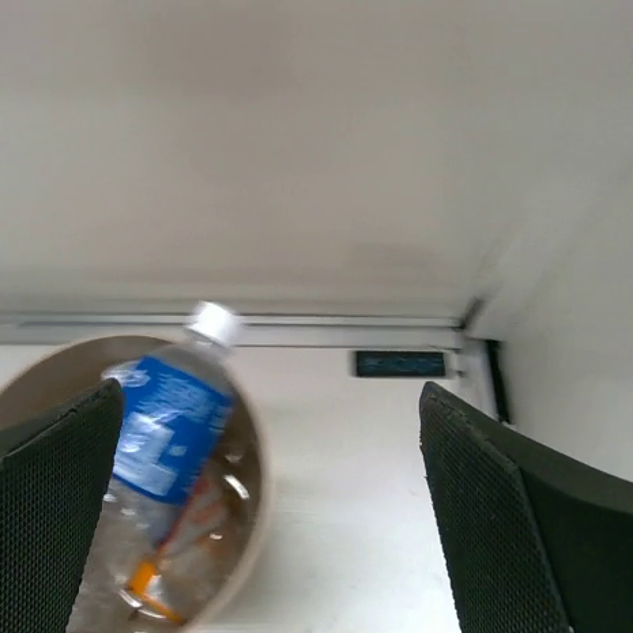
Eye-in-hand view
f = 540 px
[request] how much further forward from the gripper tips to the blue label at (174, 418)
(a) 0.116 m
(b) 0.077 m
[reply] (b)
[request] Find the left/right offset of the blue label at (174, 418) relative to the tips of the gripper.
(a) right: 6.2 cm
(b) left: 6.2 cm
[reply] (b)
